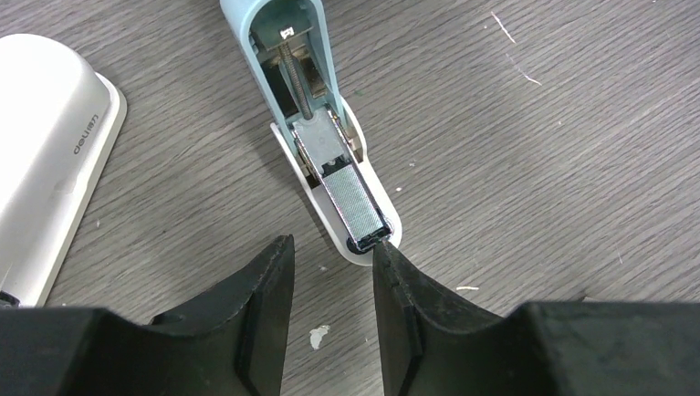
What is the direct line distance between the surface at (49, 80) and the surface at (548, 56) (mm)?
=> roughly 189 millimeters
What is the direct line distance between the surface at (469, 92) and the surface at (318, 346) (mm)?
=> roughly 123 millimeters
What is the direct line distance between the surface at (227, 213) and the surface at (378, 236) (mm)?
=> roughly 59 millimeters
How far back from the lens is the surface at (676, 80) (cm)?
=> roughly 18.5 centimeters
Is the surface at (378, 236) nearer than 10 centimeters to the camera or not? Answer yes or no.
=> no
